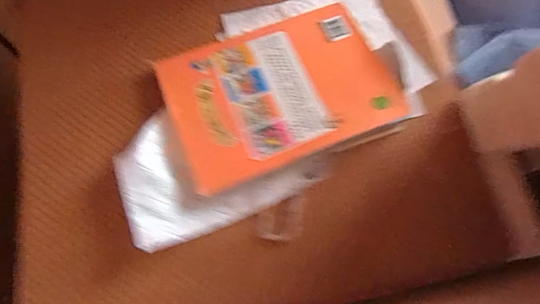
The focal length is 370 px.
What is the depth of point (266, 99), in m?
0.35
